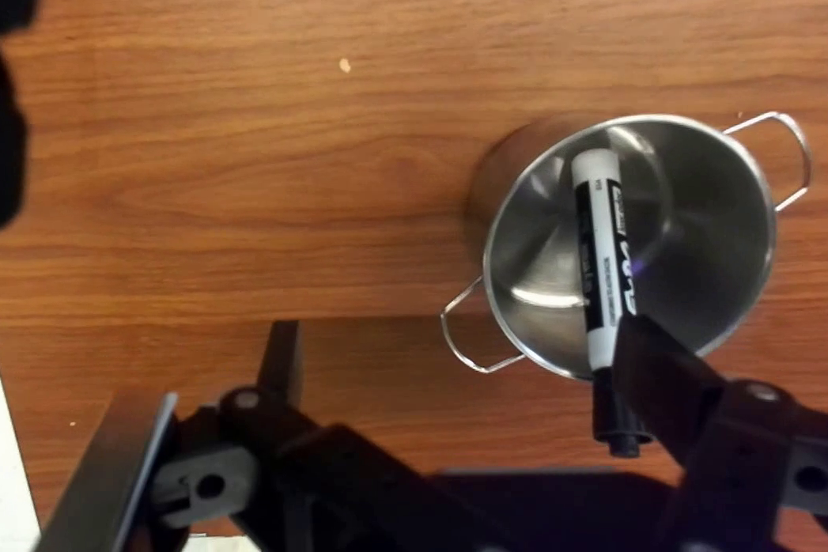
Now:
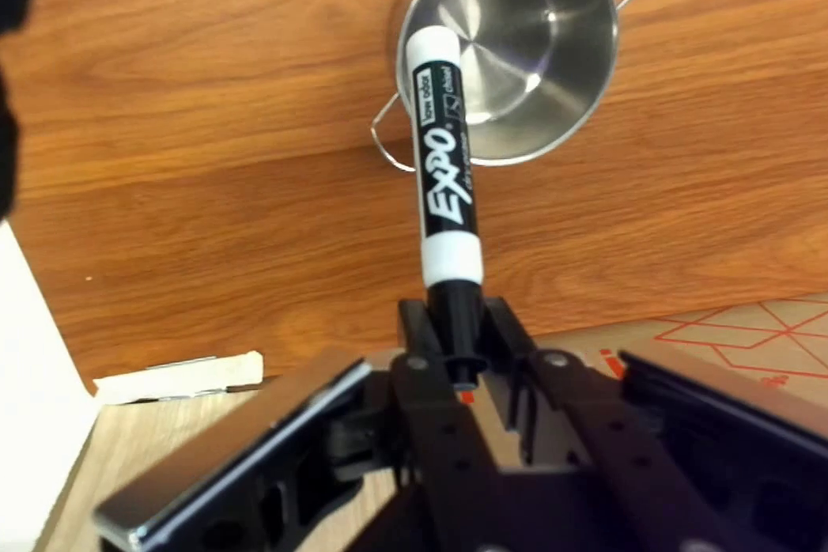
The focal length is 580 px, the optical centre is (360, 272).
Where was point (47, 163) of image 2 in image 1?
[50, 290]
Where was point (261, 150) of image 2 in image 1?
[298, 306]
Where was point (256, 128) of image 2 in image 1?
[297, 281]
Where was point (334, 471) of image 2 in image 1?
on the gripper
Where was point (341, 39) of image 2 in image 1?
[410, 195]
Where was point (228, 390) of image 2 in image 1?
out of view
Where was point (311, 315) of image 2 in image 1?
hidden
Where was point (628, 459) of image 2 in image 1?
on the gripper
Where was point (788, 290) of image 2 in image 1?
out of view
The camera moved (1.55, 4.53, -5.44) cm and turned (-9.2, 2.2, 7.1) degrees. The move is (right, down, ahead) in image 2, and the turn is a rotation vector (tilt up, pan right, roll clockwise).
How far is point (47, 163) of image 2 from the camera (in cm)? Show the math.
In image 1: (50, 290)
Lens distortion: small
Corrected for the turn = (50, 290) rotated by (9.2, -2.2, -7.1) degrees = (19, 237)
Disparity in y = 237 − 163 = 74 px
Pixels from centre = 237 − 272 = -35 px
Depth = (focal length × move down − pixels from centre × move ahead) / disparity = (580 × 4.53 − (-35) × (-5.44)) / 74 = (2627.4 − 190.4) / 74 = 2437 / 74 = 32.9 cm
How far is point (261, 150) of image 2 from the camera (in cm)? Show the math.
In image 1: (298, 306)
Lens distortion: small
Corrected for the turn = (298, 306) rotated by (9.2, -2.2, -7.1) degrees = (274, 222)
Disparity in y = 222 − 150 = 72 px
Pixels from centre = 222 − 272 = -50 px
Depth = (focal length × move down − pixels from centre × move ahead) / disparity = (580 × 4.53 − (-50) × (-5.44)) / 72 = (2627.4 − 272) / 72 = 2355.4 / 72 = 32.7 cm
